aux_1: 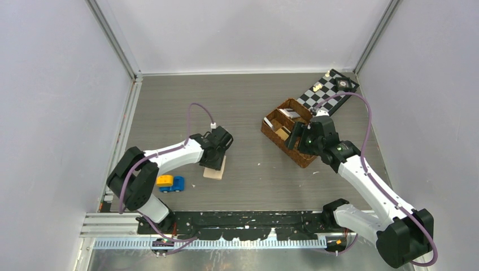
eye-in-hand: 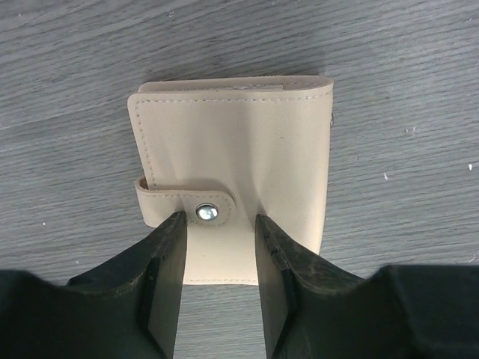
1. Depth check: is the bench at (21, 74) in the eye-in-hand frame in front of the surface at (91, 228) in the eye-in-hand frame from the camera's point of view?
yep
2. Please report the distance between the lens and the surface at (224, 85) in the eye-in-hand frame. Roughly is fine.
5 in
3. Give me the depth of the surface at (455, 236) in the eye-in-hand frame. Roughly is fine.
6 in
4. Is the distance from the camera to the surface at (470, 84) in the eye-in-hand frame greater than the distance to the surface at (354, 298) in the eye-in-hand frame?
yep
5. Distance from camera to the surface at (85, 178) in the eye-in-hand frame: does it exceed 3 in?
yep
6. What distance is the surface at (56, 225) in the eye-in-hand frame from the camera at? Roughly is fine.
7 in
